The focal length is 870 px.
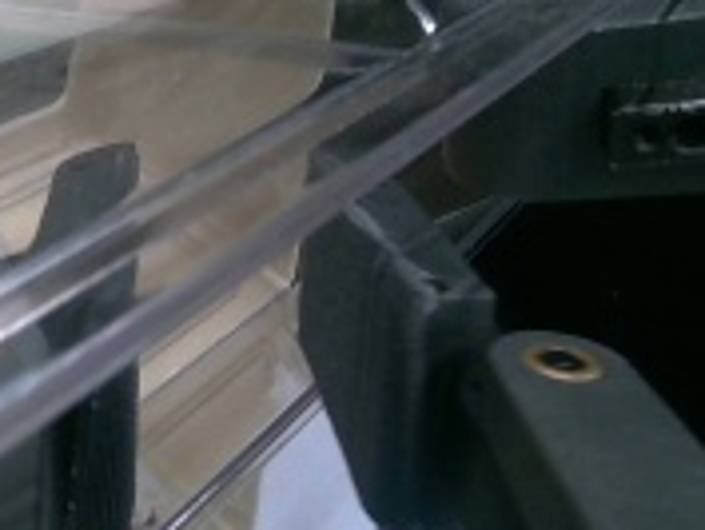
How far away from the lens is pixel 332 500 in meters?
0.379

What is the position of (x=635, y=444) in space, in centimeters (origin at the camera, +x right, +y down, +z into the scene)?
(2.0, 1.3, 6.8)

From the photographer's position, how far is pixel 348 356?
0.295 ft

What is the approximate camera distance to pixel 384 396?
0.267 ft

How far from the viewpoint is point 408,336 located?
8.0cm

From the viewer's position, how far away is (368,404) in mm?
85

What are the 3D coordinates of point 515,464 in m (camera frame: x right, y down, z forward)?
(0.012, 0.015, 0.070)

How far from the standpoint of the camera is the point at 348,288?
9.1 cm

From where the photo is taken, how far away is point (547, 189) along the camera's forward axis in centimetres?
16.8

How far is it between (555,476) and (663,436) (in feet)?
0.033

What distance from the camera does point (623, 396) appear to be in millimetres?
74

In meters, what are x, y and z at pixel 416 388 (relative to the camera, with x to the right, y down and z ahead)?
(0.005, 0.011, 0.080)

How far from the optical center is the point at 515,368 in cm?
7.6
